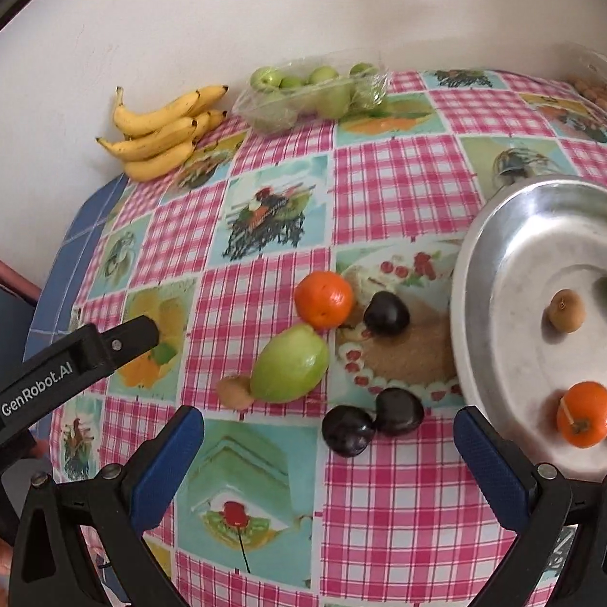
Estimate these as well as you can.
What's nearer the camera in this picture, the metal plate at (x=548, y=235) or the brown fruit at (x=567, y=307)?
Checking the metal plate at (x=548, y=235) against the brown fruit at (x=567, y=307), the one with less depth is the brown fruit.
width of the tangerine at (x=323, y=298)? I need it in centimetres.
The tangerine at (x=323, y=298) measures 3.5 centimetres across.
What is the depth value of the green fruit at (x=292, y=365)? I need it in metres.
The camera sees the green fruit at (x=292, y=365) at a depth of 0.160 metres.
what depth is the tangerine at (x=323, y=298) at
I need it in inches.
From the viewpoint of this photo, the tangerine at (x=323, y=298) is 6.7 inches away.
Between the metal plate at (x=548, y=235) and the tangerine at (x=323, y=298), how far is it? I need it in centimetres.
The tangerine at (x=323, y=298) and the metal plate at (x=548, y=235) sit about 17.4 centimetres from each other.
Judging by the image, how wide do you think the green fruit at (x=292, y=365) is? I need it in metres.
The green fruit at (x=292, y=365) is approximately 0.036 metres in width.
